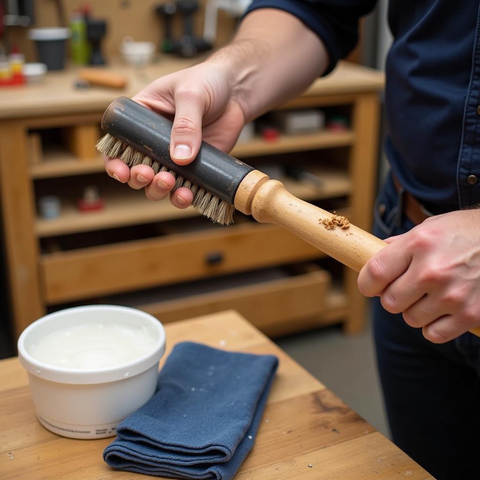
<question>Which is of larger size, the black tool on shelf located at (96,40) or the green bottle?</question>
<answer>The green bottle</answer>
<question>How much is the width of the green bottle?</question>
<answer>0.05 m</answer>
<question>Let me know the depth of the black tool on shelf located at (96,40).</question>
<answer>3.06 m</answer>
<question>distance from camera to the green bottle?</question>
<answer>3.10 m</answer>
